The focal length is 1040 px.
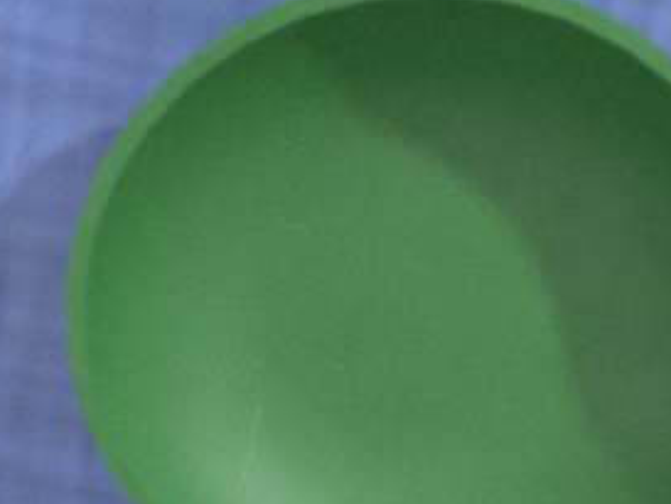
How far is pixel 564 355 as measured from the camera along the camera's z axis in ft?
0.615

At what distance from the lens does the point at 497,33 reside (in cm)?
15.7

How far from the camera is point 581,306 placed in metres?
0.184

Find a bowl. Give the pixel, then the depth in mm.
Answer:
[431, 298], 186 mm

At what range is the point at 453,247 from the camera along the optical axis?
182 mm

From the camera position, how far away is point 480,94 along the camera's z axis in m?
0.170

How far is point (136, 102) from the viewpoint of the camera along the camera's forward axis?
18.2cm

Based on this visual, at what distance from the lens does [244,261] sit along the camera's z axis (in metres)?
0.185
